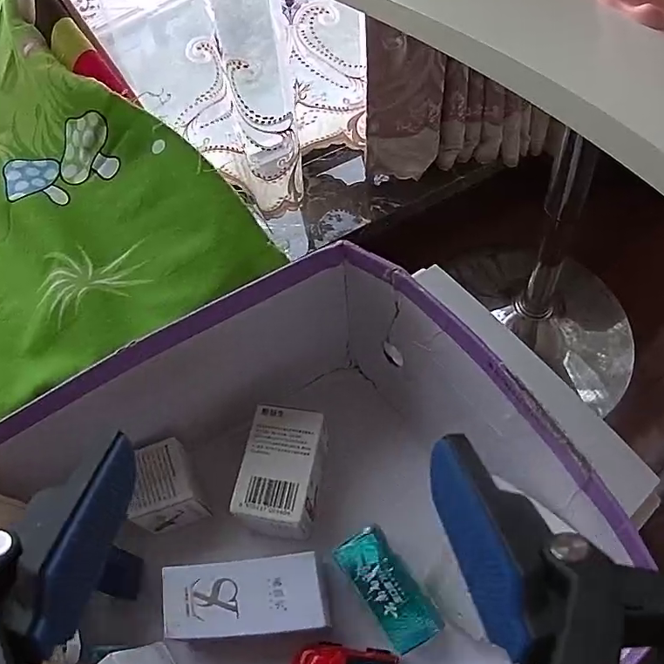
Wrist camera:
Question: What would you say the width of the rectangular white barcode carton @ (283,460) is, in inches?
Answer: Approx. 1.7 in

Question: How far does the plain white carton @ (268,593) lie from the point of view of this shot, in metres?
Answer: Approx. 0.239 m

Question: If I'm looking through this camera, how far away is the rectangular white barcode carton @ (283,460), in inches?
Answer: Approx. 11.0 in

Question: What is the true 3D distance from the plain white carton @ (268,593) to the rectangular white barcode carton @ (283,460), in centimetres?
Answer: Approx. 7.3 cm

